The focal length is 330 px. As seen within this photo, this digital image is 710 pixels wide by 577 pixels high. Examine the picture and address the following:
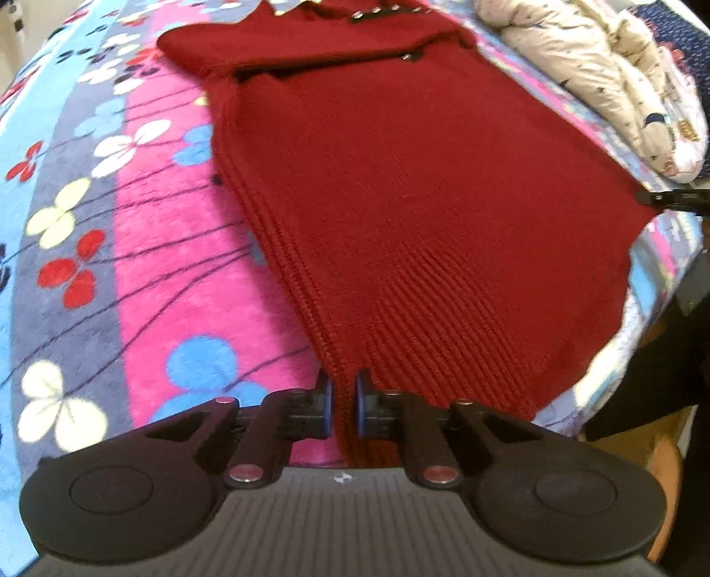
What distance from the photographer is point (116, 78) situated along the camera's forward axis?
0.901ft

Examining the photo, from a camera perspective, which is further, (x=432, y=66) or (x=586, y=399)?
(x=432, y=66)

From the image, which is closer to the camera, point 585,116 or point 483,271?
point 483,271

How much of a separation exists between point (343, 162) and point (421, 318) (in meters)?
0.139

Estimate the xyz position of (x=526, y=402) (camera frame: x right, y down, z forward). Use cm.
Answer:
(11.6, 6.8, 18.0)

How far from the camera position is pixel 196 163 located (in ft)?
0.754

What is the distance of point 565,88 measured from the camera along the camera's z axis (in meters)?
0.635

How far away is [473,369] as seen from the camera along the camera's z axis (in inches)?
6.98

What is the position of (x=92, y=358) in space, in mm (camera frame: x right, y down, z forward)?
(-149, 37, 151)

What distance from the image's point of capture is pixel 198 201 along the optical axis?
214mm

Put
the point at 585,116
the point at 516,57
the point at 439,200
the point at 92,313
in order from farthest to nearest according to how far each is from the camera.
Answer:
the point at 516,57, the point at 585,116, the point at 439,200, the point at 92,313

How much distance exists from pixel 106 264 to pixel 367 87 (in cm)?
30.6

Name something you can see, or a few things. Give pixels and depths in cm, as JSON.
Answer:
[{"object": "flowery fleece blanket", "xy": [147, 249], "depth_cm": 18.9}]

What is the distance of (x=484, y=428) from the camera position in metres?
0.076

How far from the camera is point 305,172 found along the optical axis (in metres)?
0.235

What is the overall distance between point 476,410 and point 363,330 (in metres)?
0.097

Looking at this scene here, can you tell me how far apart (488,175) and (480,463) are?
27.7cm

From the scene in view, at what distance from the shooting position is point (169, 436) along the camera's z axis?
74mm
